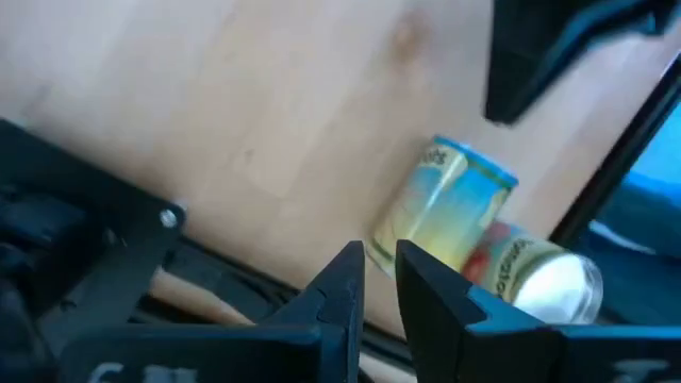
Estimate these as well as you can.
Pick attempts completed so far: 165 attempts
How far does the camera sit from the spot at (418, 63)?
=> 10.1 inches
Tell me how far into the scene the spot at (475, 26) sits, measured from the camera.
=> 10.2 inches
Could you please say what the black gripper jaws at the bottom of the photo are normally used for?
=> They are normally used for grasping and holding objects.
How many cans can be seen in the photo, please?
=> Two cans.
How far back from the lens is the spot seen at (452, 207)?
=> 8.7 inches
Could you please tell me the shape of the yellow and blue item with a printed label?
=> It is shaped like a cylinder.
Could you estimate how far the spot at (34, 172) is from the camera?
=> 7.8 inches
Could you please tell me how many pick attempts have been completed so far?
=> So far, 165 pick attempts have been completed.
